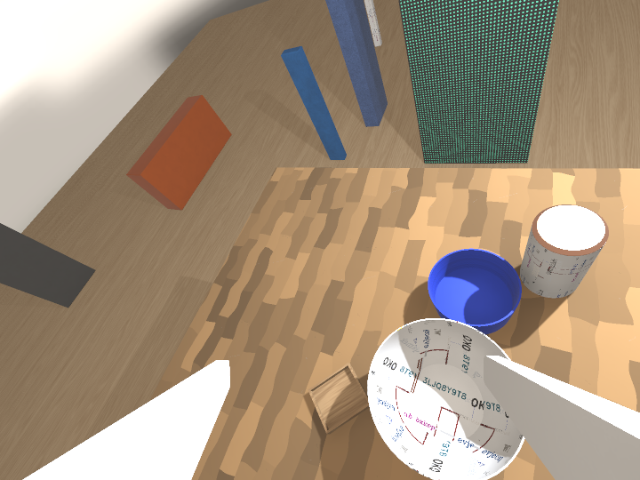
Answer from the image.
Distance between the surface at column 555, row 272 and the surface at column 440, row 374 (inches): 7.3 inches
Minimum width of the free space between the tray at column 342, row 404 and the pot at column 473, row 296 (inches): 5.7 inches
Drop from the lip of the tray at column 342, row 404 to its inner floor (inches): 0.3 inches
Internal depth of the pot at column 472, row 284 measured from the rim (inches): 1.9 inches
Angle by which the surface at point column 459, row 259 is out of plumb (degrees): 4°
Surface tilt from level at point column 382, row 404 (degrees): 69°
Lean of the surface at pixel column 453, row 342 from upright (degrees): 27°
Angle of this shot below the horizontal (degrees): 50°
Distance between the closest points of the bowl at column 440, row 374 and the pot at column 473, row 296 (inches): 0.5 inches
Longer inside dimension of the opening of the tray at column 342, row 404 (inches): 2.6 inches
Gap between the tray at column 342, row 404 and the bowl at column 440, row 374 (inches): 1.3 inches
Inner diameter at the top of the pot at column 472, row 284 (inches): 4.2 inches
